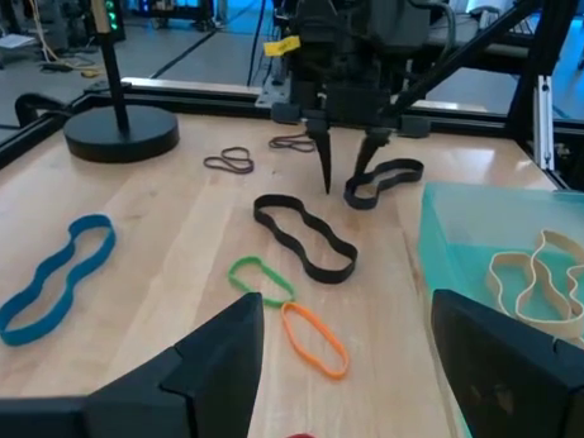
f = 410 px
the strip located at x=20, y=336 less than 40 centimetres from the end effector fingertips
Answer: yes
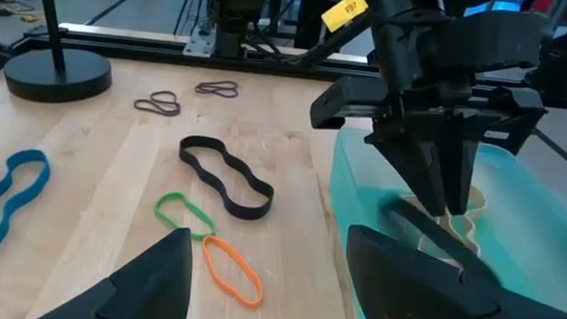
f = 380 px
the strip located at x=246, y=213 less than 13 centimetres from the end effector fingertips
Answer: no
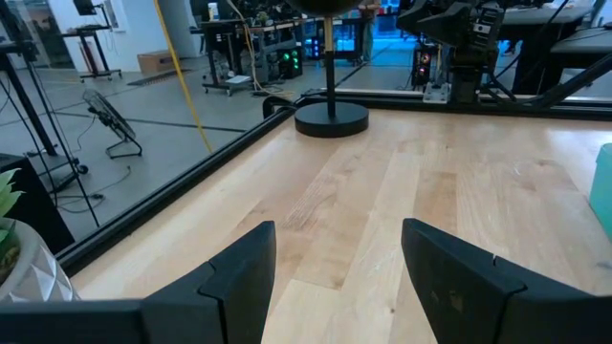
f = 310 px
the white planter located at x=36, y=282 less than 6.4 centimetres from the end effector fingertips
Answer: no
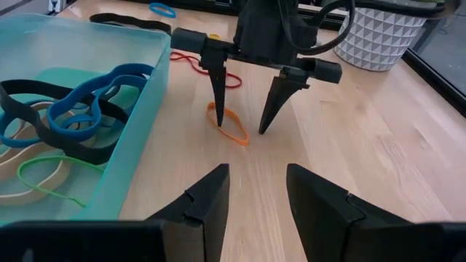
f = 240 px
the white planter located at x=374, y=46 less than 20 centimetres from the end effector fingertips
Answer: no
